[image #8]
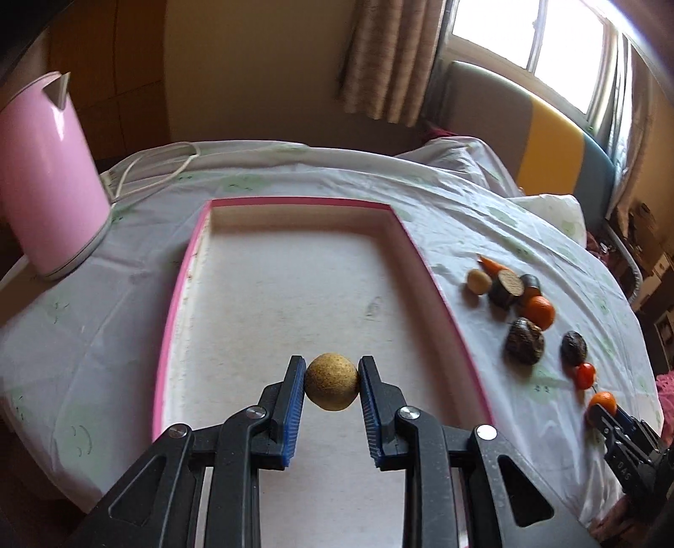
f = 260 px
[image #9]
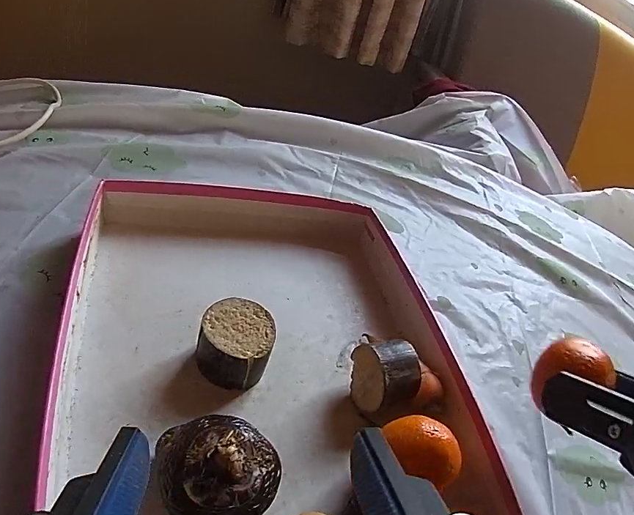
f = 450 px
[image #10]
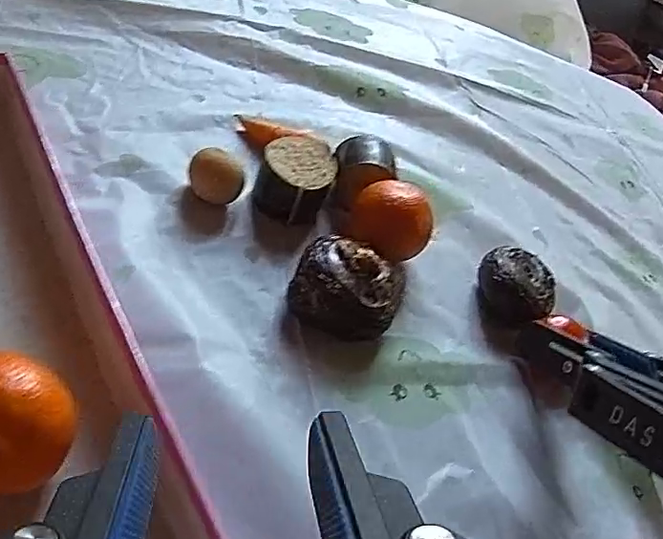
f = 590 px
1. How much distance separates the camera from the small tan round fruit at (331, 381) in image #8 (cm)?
10.7cm
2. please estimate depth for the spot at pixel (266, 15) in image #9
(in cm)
114.3cm
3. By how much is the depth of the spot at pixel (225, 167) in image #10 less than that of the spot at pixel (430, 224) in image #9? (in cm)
13.9cm
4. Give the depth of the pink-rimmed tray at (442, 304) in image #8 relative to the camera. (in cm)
18.1cm
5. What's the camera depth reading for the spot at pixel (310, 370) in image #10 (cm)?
22.5cm
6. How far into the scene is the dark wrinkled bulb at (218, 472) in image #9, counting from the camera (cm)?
14.4cm
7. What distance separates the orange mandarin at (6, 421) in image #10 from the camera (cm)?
13.1cm
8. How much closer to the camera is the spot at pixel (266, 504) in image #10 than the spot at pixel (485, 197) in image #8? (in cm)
21.8cm
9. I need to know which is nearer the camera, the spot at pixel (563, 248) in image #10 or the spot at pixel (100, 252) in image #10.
the spot at pixel (100, 252) in image #10
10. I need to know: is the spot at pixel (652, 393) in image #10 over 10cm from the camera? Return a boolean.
true
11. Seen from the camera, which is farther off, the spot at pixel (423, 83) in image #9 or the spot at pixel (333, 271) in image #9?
the spot at pixel (423, 83) in image #9
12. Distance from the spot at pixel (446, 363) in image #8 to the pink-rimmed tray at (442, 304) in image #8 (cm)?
4.4cm
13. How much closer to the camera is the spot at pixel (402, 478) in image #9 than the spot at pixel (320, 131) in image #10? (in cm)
24.6cm
